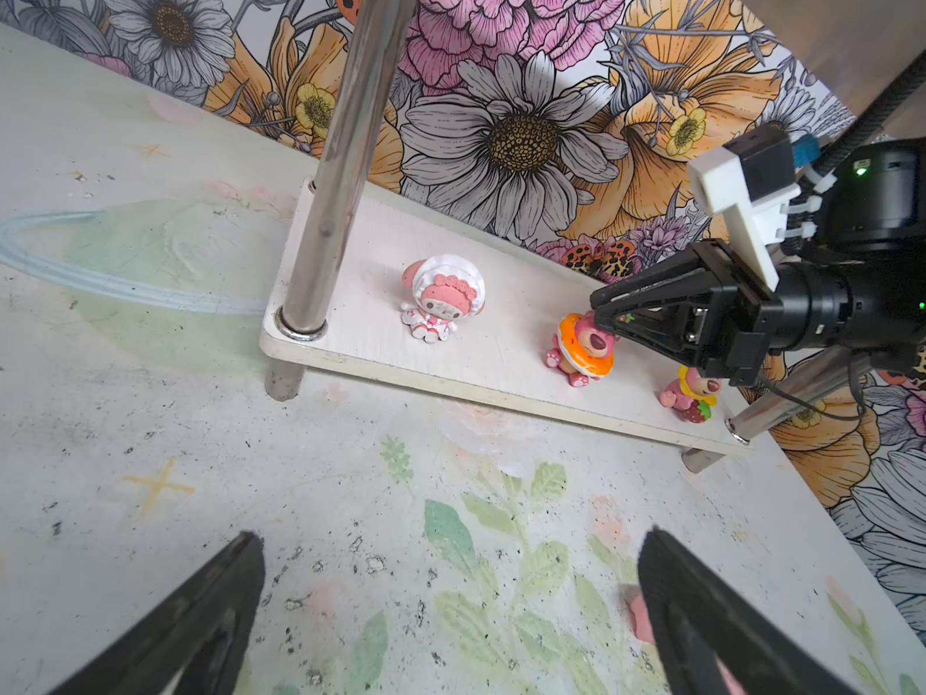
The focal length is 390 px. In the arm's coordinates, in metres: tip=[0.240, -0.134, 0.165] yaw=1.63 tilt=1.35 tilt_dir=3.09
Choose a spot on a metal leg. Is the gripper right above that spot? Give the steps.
Metal leg: pixel (818, 377)
Spot straight below the gripper: (299, 690)
Offset right in the picture ≈ 0.382 m
Offset up in the picture ≈ 0.211 m
Picture right, in the arm's axes = (cos(yaw), sin(yaw)) = (cos(1.63), sin(1.63)) = (-0.059, 0.998)
Picture up, in the arm's axes = (-sin(yaw), cos(yaw)) = (-0.998, -0.059)
Move = offset right · picture right + offset up · picture up = 0.382 · (-0.059, 0.998) + 0.211 · (-0.998, -0.059) = (-0.233, 0.369) m
Goal = tip + move = (0.240, -0.134) + (-0.233, 0.369) = (0.007, 0.235) m
Length of the move = √((-0.233)² + 0.369²) = 0.436 m
Lined up (within 0.02 m)? 0.436 ≥ 0.02, so no
